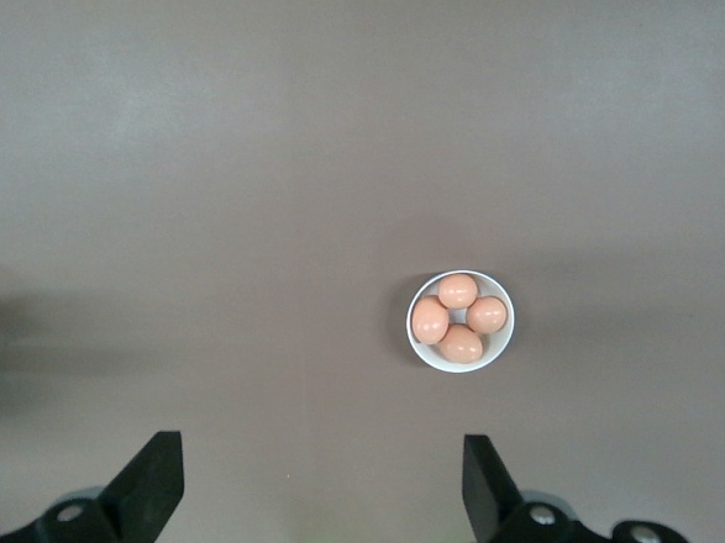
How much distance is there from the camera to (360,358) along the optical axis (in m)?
0.58

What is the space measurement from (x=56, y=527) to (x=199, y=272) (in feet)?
1.57

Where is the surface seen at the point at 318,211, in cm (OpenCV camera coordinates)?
(-5.1, -6.8, 54.3)

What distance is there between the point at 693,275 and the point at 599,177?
168mm

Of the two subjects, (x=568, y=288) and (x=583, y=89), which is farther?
(x=568, y=288)

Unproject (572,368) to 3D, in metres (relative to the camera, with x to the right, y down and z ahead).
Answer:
(0.258, 0.119, 0.587)

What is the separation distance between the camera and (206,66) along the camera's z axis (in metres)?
0.51

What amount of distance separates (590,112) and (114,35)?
519mm

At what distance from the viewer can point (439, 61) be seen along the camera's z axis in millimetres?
507

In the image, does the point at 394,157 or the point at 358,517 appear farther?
the point at 358,517

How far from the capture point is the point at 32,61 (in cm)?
50.5

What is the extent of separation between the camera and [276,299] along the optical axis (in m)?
0.57

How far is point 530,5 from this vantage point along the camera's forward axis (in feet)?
1.62

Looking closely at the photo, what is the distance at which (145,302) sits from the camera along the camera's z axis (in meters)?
0.57

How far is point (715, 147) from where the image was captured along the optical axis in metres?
0.53

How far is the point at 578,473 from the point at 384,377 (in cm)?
28.8

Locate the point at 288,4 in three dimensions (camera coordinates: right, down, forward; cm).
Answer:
(-7.7, -27.9, 49.4)

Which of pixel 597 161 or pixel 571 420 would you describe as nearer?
pixel 597 161

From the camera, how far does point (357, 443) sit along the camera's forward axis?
0.61 metres

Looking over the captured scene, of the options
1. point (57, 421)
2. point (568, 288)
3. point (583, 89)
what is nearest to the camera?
point (583, 89)

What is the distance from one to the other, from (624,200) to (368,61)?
32.6cm

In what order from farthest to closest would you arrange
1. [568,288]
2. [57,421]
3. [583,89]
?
[57,421] → [568,288] → [583,89]

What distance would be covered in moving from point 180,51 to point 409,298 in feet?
1.21
